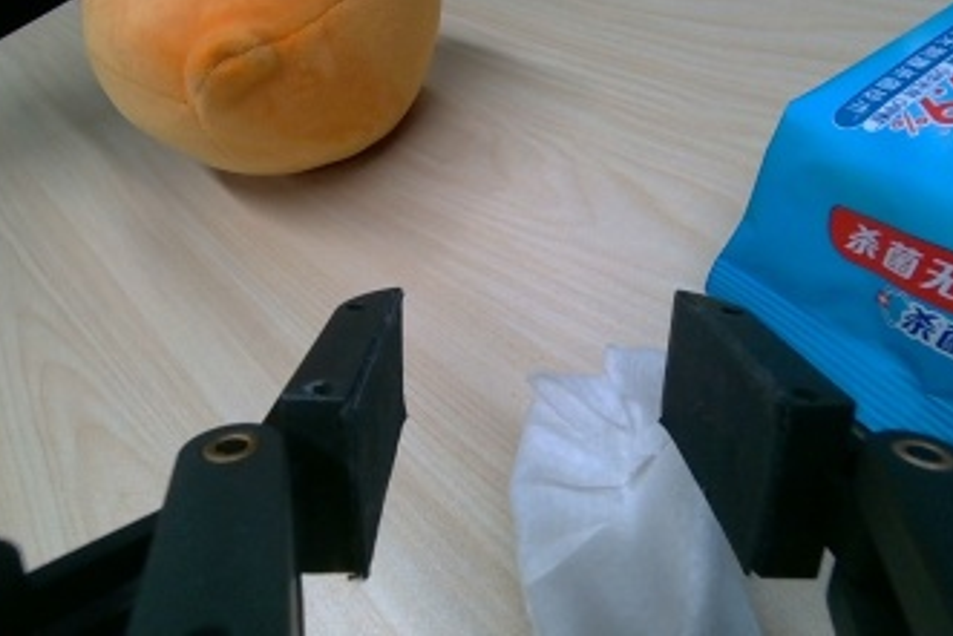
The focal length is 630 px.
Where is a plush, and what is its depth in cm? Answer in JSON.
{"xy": [260, 44], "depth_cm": 19.6}
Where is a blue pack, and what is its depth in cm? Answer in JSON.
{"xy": [899, 257], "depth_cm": 11.7}
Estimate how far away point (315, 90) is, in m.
0.21
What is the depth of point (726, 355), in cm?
8.3
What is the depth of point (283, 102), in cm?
21.0
